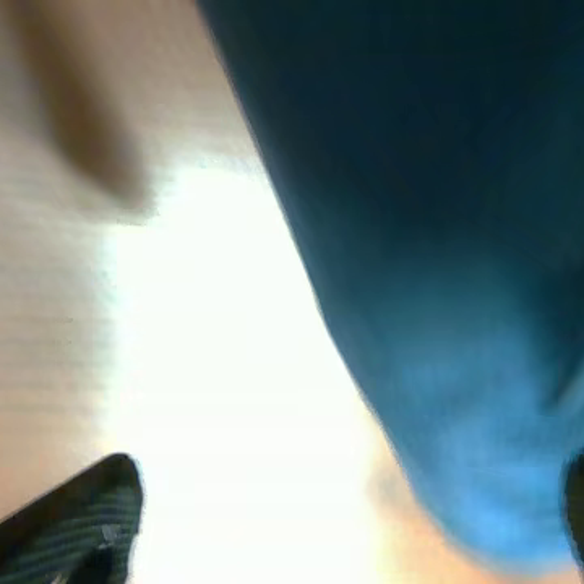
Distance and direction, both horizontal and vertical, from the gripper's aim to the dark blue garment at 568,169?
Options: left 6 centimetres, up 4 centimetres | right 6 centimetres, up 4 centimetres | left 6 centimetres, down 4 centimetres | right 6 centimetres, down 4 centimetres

right 6 centimetres, up 4 centimetres

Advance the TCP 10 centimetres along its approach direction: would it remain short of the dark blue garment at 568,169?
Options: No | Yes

No

